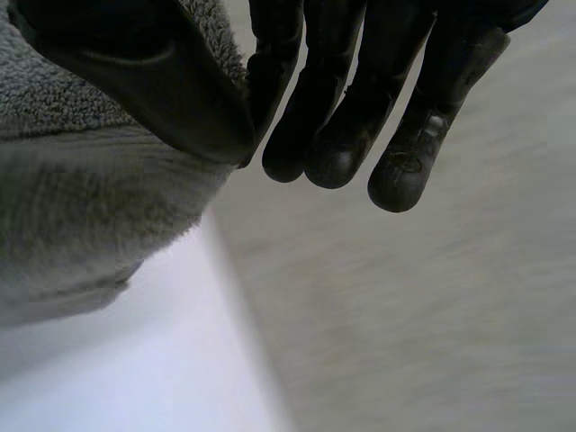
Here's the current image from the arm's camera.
Q1. What is the distance between the camera and the point at (543, 369) (centimeters)? Answer in a sentence.
A1. The distance from the camera to the point at (543, 369) comes out to 48.5 centimeters.

Q2. How far is the point at (543, 369) to the point at (271, 301) (centimeters)? Answer in a sentence.
A2. The point at (271, 301) lies at a distance from the point at (543, 369) of about 40.1 centimeters.

Q3. What's the range from the camera to the point at (219, 266) (centimeters)? Answer in a sentence.
A3. Measured from the camera, the point at (219, 266) is 62.1 centimeters away.

Q4. Distance from camera: which is greater, the point at (271, 301) or the point at (49, 333)? Answer in a sentence.
A4. Of the point at (271, 301) and the point at (49, 333), the camera is farther from the point at (271, 301).

Q5. The point at (323, 320) — depth (centimeters)? Answer in a sentence.
A5. The point at (323, 320) is at a depth of 57.1 centimeters.

Q6. Report the depth value at the point at (572, 277). Give it in centimeters. Answer in a sentence.
A6. The camera sees the point at (572, 277) at a depth of 47.7 centimeters.

Q7. Tell me the distance from the viewpoint to the point at (128, 400). Give it in centimeters. Answer in a sentence.
A7. The distance from the camera to the point at (128, 400) comes out to 38.1 centimeters.

